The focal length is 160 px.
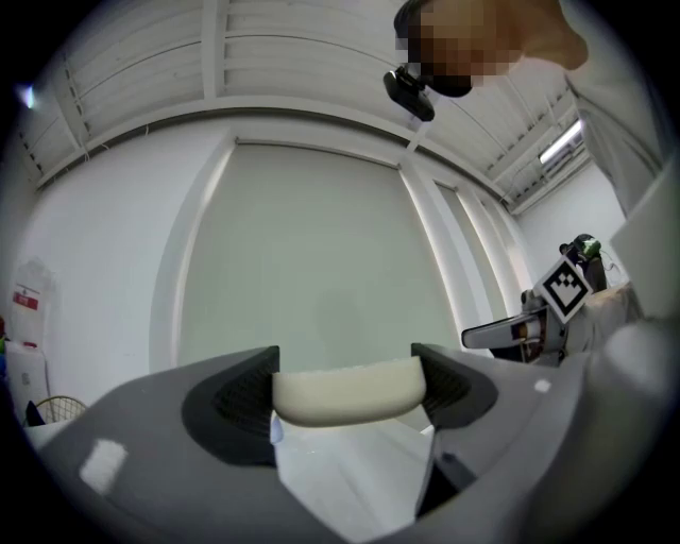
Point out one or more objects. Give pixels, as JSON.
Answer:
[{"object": "soap dish", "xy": [349, 391]}, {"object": "sink", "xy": [351, 468]}]

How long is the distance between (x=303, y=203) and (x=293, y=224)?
182mm

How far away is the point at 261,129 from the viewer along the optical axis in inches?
38.26

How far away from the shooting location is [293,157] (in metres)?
1.096

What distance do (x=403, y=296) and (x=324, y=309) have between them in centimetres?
45.3

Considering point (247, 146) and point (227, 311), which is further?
point (247, 146)

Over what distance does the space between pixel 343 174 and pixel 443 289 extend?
1.149 m

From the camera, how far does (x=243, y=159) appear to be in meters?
0.940

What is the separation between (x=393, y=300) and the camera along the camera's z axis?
82.9cm

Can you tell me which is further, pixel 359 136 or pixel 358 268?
pixel 359 136

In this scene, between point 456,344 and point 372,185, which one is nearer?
point 456,344

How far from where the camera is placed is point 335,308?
0.709m

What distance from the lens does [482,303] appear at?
84.6 centimetres

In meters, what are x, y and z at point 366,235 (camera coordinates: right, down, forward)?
(0.148, -0.211, 0.963)

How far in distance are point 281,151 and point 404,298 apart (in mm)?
1440

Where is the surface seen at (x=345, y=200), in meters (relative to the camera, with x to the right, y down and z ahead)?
(0.026, -0.477, 1.045)

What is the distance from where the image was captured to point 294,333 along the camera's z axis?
610mm

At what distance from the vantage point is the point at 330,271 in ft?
2.569
